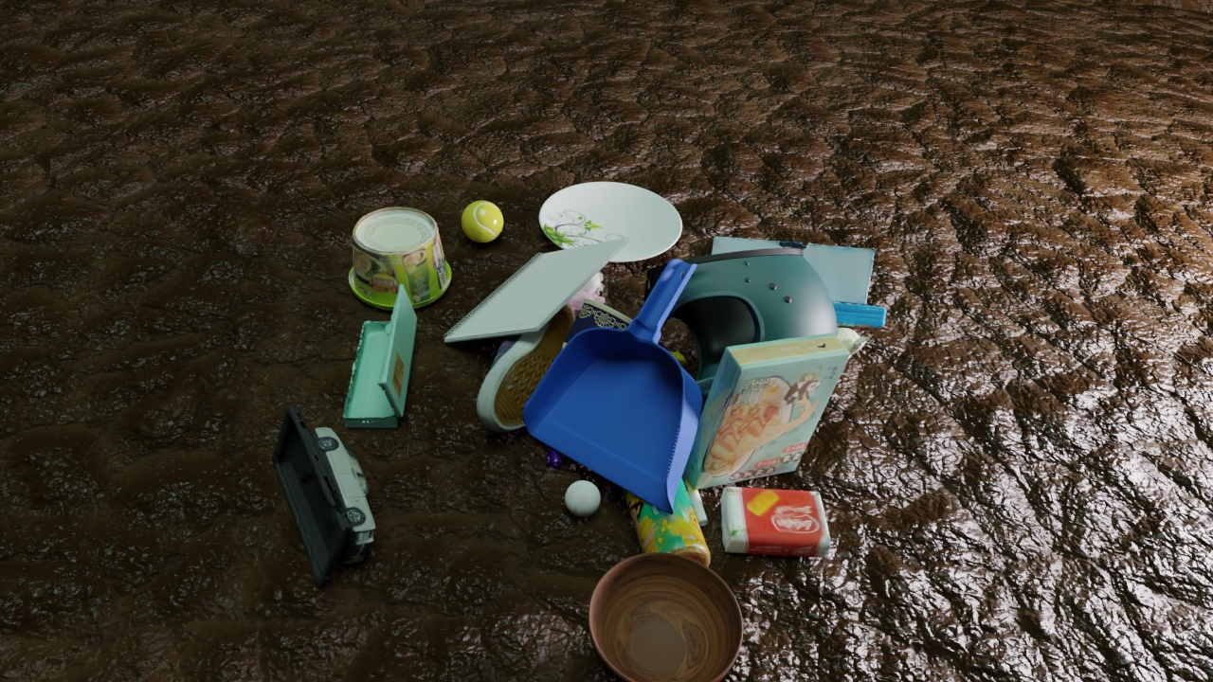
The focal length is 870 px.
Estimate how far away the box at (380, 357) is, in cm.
110.1
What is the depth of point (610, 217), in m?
1.388
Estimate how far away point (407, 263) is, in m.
1.200
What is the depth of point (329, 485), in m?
0.912
